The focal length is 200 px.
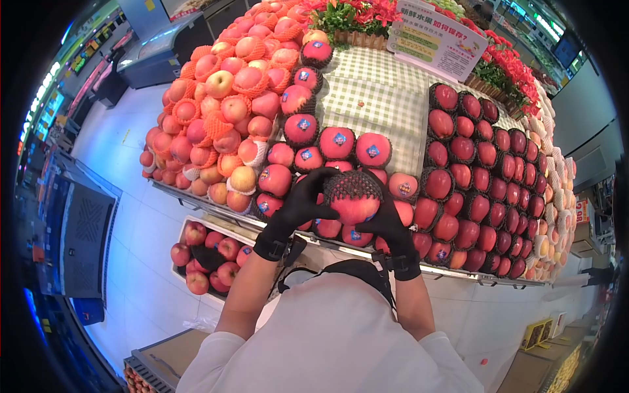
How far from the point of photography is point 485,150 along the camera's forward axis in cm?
49.7

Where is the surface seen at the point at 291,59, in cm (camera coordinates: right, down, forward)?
(-10.2, -47.0, 52.1)

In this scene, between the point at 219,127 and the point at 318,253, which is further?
the point at 318,253

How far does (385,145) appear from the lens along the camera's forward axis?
52.3cm

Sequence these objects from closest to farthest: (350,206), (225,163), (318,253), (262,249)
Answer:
(350,206) < (262,249) < (225,163) < (318,253)

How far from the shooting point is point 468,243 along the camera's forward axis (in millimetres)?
540

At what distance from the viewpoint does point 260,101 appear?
1.725ft

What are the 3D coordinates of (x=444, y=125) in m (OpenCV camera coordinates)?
(0.380, -0.250, 0.513)

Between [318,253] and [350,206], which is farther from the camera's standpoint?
[318,253]

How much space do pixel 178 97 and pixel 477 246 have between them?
1151 millimetres

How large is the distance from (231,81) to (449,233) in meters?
0.81

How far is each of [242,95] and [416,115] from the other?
1.875 ft

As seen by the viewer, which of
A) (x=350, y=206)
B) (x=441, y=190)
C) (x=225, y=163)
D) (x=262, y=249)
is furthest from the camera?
(x=225, y=163)

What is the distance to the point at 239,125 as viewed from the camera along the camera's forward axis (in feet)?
1.84

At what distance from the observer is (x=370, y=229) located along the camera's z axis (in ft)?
1.23

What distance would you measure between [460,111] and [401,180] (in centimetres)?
34.8

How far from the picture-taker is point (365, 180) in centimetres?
36.8

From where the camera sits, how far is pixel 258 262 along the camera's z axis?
0.38 meters

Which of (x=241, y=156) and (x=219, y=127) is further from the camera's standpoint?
(x=241, y=156)

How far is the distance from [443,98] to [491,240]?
50.6 centimetres

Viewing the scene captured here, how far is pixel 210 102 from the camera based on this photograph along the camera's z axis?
508 millimetres

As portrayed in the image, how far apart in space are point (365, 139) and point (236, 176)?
38.5 cm

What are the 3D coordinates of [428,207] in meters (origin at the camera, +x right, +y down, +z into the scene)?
(0.318, 0.006, 0.552)
